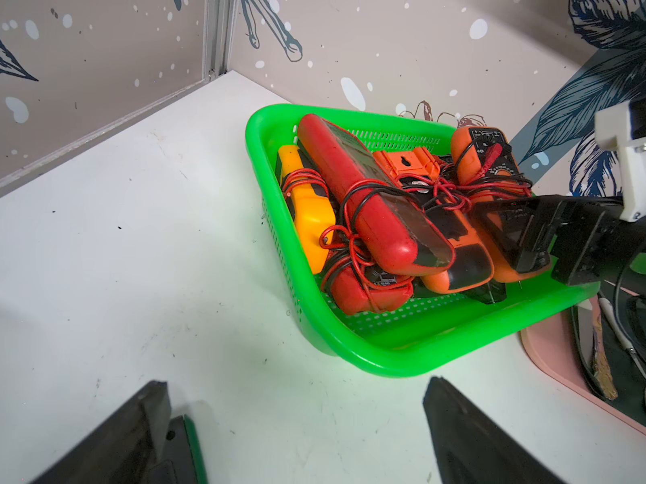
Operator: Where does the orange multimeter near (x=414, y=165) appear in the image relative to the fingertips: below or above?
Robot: In the image, the orange multimeter near (x=414, y=165) is above the fingertips.
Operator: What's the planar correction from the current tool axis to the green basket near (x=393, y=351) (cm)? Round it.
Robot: It's 6 cm to the right and 5 cm down.
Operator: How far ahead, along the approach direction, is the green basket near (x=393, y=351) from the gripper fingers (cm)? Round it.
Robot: Roughly 6 cm.
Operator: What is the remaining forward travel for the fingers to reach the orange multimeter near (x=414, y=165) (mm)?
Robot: 263 mm or so.
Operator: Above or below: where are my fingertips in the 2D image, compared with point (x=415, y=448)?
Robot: In the 2D image, the fingertips are above point (x=415, y=448).
